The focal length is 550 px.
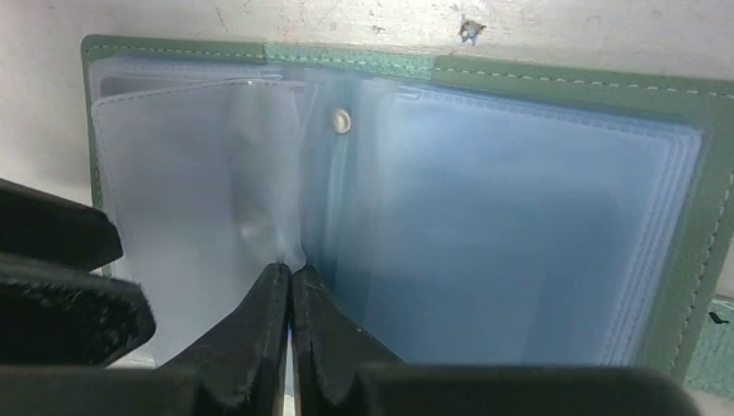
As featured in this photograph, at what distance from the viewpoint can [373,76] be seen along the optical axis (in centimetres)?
12.6

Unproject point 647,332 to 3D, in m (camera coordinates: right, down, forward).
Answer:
(0.057, 0.026, 0.120)

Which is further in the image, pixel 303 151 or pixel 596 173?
pixel 303 151

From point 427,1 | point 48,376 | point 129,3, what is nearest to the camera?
point 48,376

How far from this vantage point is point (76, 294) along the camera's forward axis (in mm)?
97

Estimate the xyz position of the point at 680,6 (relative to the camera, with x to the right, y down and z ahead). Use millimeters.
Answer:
(56, -36, 106)

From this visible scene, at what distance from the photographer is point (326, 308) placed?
0.350 feet

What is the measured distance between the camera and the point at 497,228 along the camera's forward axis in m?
0.12

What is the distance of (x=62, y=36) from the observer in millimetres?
156

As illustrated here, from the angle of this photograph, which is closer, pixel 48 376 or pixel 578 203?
pixel 48 376

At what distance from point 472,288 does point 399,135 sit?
3.8 centimetres

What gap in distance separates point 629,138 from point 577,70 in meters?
0.02

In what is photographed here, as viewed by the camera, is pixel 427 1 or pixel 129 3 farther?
pixel 129 3

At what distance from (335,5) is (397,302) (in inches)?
2.82

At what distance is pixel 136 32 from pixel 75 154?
0.164 feet

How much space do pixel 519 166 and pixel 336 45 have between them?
0.05m

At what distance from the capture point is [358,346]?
0.09 m

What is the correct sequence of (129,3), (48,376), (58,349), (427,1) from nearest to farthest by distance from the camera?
1. (48,376)
2. (58,349)
3. (427,1)
4. (129,3)

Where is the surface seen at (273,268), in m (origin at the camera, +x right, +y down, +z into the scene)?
(-0.023, 0.015, 0.133)

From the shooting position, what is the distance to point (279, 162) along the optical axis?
13.7 cm

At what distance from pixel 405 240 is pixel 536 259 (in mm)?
29

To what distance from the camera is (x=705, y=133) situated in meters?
0.11

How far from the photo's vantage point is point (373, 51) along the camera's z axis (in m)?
0.13
